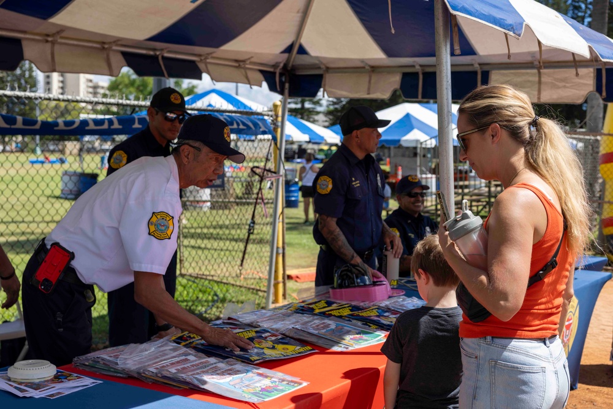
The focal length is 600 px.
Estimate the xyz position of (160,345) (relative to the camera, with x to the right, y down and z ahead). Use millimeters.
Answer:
(-563, 543, 2291)

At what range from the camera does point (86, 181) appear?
6.78 metres

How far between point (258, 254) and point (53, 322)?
25.5 feet

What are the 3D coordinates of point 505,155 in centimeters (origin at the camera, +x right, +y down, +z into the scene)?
(59, -14, 176)

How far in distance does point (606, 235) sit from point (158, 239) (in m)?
10.5

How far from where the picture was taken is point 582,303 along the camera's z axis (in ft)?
13.9

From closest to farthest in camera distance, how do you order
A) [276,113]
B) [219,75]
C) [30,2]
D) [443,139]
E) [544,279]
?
[544,279], [443,139], [30,2], [219,75], [276,113]

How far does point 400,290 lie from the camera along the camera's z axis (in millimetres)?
3525

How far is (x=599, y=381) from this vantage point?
486 cm

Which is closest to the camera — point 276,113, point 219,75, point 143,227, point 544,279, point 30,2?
point 544,279

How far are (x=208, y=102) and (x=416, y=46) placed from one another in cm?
926

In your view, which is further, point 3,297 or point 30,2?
point 3,297

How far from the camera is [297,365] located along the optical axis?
222 cm

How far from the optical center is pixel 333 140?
23.5 metres

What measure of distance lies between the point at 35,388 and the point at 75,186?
9627 mm

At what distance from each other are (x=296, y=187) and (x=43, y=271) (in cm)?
1755

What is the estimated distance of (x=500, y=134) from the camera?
1.74 meters

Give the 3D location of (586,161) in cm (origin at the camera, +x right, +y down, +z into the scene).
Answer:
(541, -83, 1151)

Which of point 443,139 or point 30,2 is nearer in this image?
point 443,139

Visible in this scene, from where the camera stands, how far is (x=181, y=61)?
189 inches

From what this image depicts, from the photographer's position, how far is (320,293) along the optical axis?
346cm

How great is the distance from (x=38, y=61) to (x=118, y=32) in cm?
56

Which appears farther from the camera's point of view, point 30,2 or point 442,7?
point 30,2
